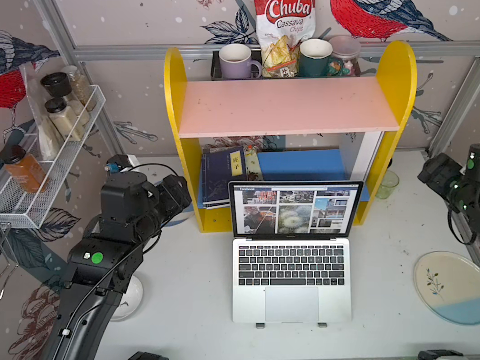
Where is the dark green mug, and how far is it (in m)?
(314, 57), 0.809 m
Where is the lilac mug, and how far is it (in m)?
(236, 62), 0.824 m
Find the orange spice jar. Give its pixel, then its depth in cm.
(21, 166), 66.3 cm
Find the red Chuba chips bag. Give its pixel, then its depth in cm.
(284, 6), 79.4 cm
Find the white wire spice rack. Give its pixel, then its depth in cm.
(20, 200), 71.1 cm
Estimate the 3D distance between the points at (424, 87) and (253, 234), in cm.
76.9
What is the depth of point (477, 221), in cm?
48.5
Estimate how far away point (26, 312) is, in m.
0.786
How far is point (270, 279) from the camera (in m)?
0.842
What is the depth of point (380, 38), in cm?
96.1
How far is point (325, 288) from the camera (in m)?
0.841
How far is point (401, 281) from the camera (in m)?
0.913
